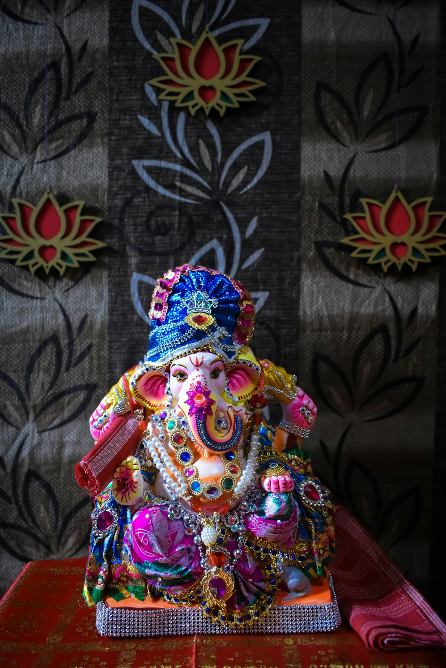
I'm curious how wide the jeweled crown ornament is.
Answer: About 3.8 cm, judging by the image.
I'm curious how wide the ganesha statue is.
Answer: About 22.7 cm, judging by the image.
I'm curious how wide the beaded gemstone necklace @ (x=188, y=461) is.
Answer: About 9.4 cm, judging by the image.
